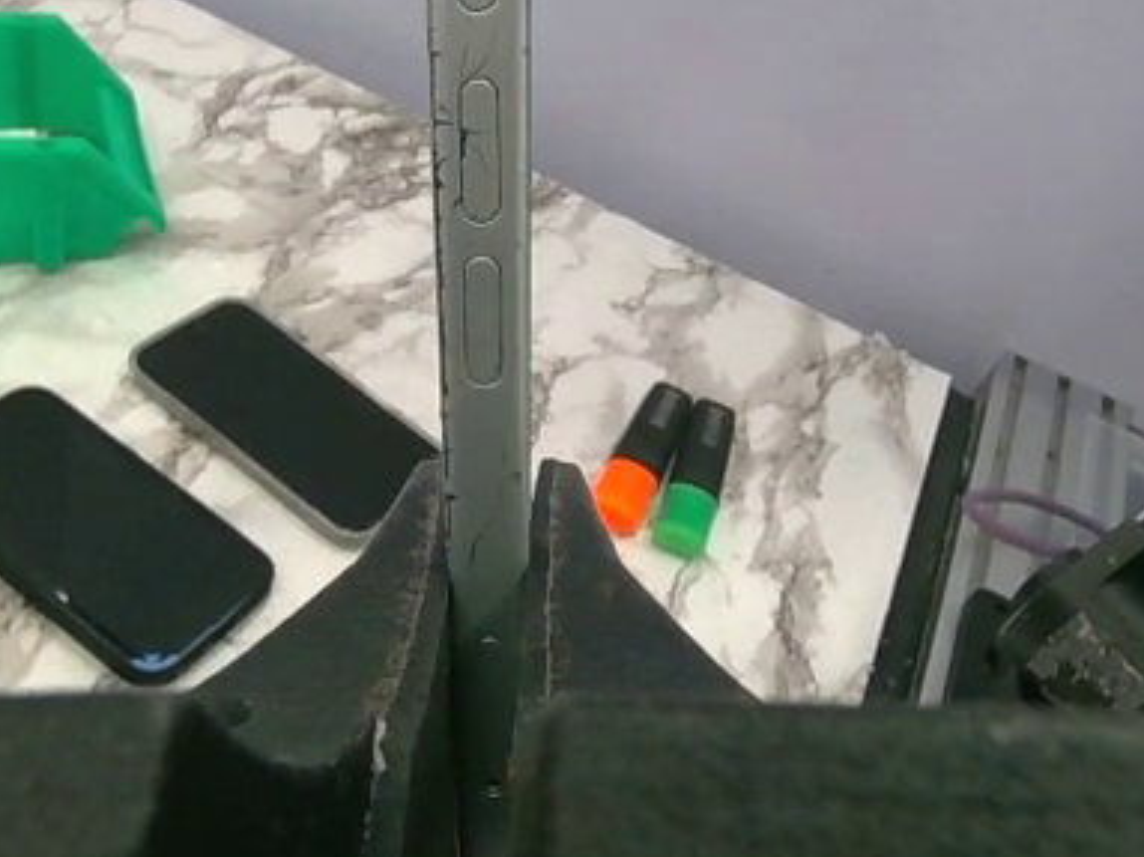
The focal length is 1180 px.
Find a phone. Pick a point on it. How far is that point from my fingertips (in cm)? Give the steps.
Where the fingertips would meet: at (506, 492), depth ≈ 14.9 cm
Phone: at (28, 485), depth ≈ 48.4 cm
Forward = object depth - fingertip depth = 48.4 - 14.9 = 33.5 cm
Right of the fingertips ≈ -21.4 cm
Down from the fingertips ≈ 4.0 cm
Total distance = sqrt(forward^2 + right^2 + down^2) = sqrt(33.5^2 + (-21.4)^2 + 4.0^2) = 40.0 cm
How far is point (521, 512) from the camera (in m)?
0.102
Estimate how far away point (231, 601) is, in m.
0.471
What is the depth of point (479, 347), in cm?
9.5
